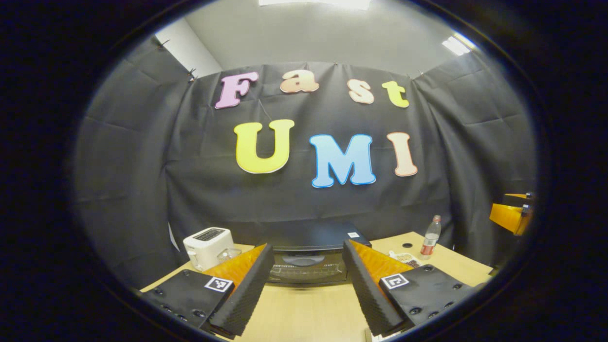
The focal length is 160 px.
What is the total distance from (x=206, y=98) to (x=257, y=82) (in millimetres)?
408

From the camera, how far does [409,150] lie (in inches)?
34.82

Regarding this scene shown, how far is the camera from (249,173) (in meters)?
0.823

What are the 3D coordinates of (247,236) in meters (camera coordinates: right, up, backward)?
(-0.333, -0.438, -0.800)

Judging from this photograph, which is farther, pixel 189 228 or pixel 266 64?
pixel 266 64

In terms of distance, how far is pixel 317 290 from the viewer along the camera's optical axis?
1.173 feet

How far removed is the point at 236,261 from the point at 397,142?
1079mm

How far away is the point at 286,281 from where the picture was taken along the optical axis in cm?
39.7

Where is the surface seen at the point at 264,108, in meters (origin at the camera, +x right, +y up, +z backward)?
(-0.250, 0.449, -0.895)

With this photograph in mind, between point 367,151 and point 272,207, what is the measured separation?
663 millimetres

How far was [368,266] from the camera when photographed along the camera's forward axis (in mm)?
86

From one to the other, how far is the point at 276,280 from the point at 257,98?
1.125 m

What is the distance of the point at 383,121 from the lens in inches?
35.97

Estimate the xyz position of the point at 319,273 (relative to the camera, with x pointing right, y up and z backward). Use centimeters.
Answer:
(4.7, -36.0, -38.3)

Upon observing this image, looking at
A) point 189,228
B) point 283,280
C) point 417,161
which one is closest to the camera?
point 283,280

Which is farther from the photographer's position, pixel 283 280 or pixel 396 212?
pixel 396 212

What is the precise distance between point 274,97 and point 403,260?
122.2 centimetres

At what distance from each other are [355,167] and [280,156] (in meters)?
0.427

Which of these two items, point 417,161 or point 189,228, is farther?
point 417,161

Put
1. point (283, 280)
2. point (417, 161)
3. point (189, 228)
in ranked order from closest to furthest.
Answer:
point (283, 280) → point (189, 228) → point (417, 161)

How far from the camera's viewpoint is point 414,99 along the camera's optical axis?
3.129ft

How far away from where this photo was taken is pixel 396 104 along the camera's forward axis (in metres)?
0.945

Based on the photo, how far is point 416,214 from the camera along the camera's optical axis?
0.803 metres
